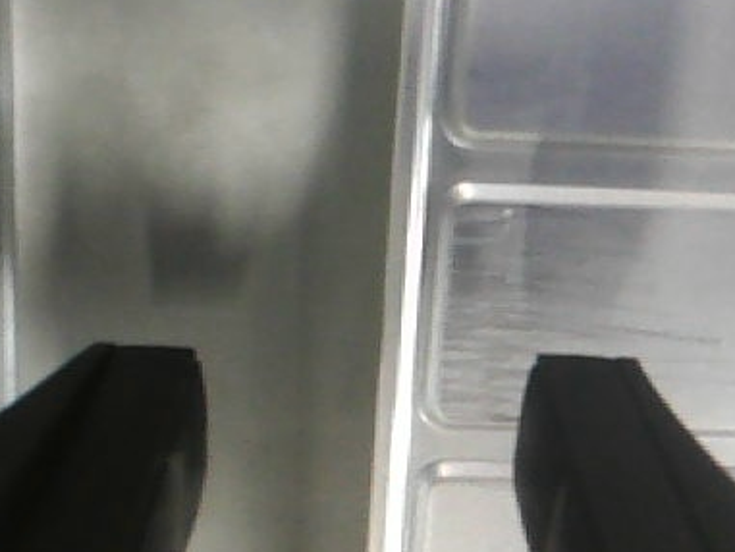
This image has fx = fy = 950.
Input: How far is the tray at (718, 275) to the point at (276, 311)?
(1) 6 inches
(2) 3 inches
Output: 2
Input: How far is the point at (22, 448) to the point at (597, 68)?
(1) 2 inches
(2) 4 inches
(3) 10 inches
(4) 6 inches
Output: 2
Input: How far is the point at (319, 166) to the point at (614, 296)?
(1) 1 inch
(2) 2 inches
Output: 2
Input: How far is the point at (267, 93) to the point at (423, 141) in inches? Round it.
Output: 1 inch
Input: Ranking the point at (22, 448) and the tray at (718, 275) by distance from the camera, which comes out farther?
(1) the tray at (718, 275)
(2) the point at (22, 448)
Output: 1
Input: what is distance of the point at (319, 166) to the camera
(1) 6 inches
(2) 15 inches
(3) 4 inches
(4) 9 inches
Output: 1
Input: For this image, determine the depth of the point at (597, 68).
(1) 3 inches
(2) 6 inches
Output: 2
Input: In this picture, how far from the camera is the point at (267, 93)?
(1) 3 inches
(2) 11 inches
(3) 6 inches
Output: 3
